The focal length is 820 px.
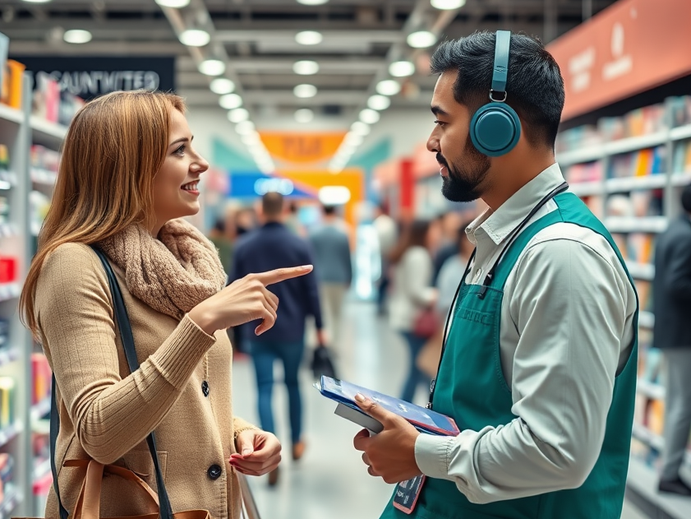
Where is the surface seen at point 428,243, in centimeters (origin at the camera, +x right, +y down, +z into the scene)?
(72, -14, 706)

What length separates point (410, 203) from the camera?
16793 mm

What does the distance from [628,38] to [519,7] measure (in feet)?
20.2

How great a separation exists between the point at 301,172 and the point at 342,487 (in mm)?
17019

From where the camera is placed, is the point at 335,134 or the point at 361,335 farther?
the point at 335,134

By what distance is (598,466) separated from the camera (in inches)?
60.6

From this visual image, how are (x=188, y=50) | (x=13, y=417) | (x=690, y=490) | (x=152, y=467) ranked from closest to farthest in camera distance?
1. (x=152, y=467)
2. (x=13, y=417)
3. (x=690, y=490)
4. (x=188, y=50)

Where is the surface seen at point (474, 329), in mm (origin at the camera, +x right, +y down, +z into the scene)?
(243, 132, 1540)

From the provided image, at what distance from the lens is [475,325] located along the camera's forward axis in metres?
1.54

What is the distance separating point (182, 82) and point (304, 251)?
12619mm

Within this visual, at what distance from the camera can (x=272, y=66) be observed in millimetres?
12713

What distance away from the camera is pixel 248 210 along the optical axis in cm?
1252

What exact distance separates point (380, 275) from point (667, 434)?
12.3 m

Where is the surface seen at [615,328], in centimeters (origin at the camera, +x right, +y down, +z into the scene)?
(47, 12, 142)

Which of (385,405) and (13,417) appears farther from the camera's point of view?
(13,417)

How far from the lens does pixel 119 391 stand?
1567 millimetres

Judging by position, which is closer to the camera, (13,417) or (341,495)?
(13,417)

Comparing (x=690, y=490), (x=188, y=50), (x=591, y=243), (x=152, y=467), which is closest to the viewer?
(x=591, y=243)

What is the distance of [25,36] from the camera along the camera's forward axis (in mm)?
12663

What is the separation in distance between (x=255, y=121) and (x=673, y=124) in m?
17.5

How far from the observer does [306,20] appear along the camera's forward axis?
11.8 meters

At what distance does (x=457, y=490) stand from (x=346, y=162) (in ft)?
78.7

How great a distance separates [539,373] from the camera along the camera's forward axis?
1.36m
